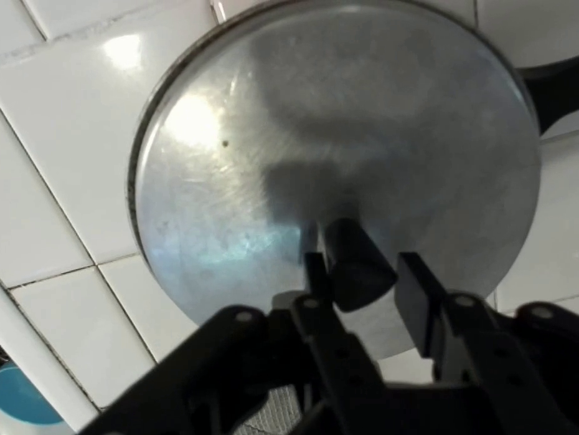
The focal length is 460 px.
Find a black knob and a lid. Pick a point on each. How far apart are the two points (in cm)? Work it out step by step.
Black knob: pixel (357, 270), depth ≈ 14.4 cm
Lid: pixel (411, 149), depth ≈ 15.5 cm
Gap in the image plane ≈ 4.5 cm
Depth gap = 15.5 - 14.4 = 1.1 cm
Total distance = √(gap in the image plane² + depth gap²) = √(4.5² + 1.1²) = 4.6 cm
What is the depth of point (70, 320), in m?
0.280
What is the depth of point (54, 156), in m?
0.227
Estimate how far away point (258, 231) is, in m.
0.168
